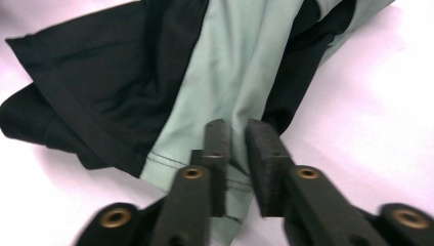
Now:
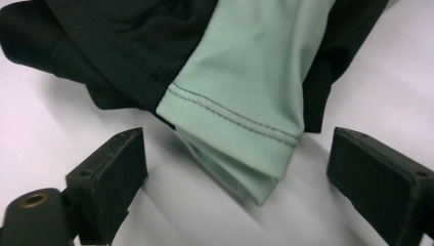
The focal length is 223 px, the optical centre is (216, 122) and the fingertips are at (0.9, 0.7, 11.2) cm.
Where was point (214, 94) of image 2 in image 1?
[185, 159]
